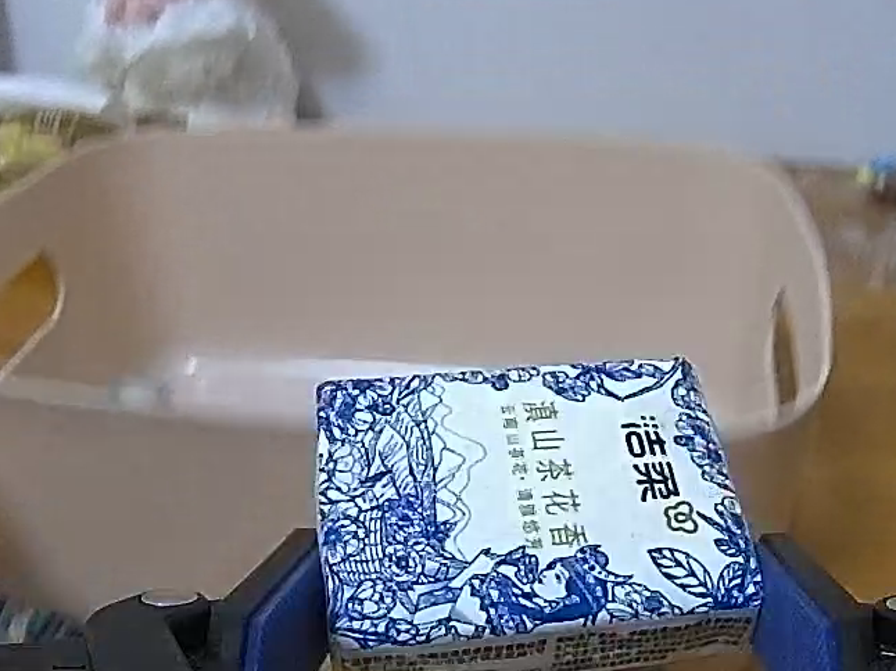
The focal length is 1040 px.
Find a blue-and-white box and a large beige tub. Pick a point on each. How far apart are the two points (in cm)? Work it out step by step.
Blue-and-white box: pixel (540, 517), depth ~ 13.3 cm
Large beige tub: pixel (224, 273), depth ~ 44.8 cm
Gap in the image plane ~ 15.2 cm
Depth gap = 44.8 - 13.3 = 31.5 cm
Distance = sqrt(gap in the image plane**2 + depth gap**2) = sqrt(15.2**2 + 31.5**2) = 35.0 cm
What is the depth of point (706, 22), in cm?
68.9
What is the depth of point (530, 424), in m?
0.143
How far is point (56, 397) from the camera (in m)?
0.244
